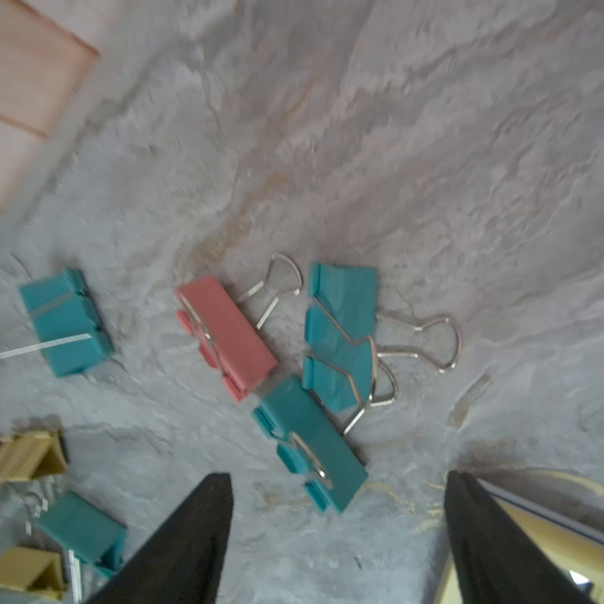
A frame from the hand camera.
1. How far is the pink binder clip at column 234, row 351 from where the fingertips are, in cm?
7.6 centimeters.
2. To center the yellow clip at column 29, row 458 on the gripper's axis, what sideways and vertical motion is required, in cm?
18.7 centimeters left, 8.2 centimeters down.
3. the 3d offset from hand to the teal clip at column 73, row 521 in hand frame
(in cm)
15.8 centimeters left, 11.0 centimeters down, 5.9 centimeters forward.
